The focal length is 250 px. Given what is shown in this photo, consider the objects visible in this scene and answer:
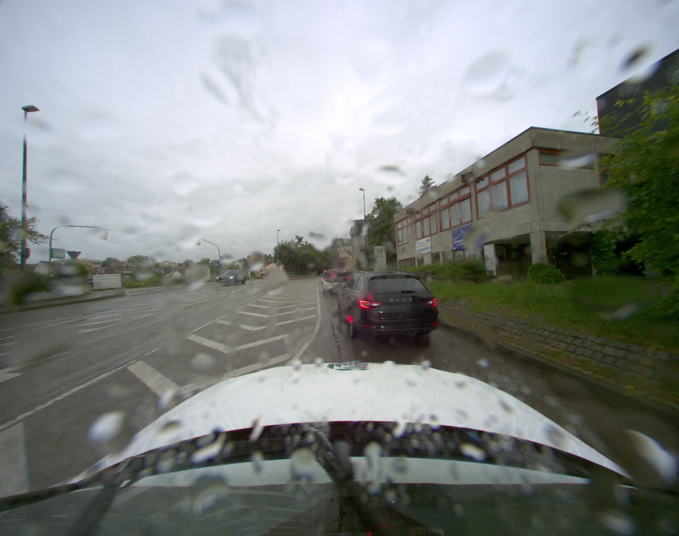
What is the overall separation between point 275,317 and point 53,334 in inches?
226

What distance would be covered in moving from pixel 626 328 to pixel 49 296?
2387cm

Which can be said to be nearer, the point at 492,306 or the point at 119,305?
the point at 492,306

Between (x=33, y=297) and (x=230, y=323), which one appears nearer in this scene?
(x=230, y=323)

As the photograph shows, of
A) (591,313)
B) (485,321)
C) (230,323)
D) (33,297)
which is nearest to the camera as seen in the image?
(591,313)

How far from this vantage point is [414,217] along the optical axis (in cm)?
2319

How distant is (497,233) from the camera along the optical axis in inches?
560

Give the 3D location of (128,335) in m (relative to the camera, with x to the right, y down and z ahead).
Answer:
(-5.42, 1.72, 6.39)

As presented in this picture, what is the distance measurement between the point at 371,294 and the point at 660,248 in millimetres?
3744

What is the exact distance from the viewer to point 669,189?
131 inches

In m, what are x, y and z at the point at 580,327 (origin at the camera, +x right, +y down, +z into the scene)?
(3.68, 0.93, 3.95)

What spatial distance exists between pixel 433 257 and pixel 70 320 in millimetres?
20639

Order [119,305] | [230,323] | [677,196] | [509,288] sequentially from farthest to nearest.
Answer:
[119,305]
[230,323]
[509,288]
[677,196]

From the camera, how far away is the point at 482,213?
51.6ft

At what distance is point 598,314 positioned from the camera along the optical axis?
4.02m

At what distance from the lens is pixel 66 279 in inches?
646

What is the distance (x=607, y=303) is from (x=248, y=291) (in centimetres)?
1899

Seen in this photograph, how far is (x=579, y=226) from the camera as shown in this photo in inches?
141

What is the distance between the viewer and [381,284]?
14.9 ft

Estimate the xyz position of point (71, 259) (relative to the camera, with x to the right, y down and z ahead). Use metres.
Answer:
(-18.60, -0.46, 17.30)

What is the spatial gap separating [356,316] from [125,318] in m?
9.10

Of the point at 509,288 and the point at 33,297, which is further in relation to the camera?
the point at 33,297

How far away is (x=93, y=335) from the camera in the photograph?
21.7 ft
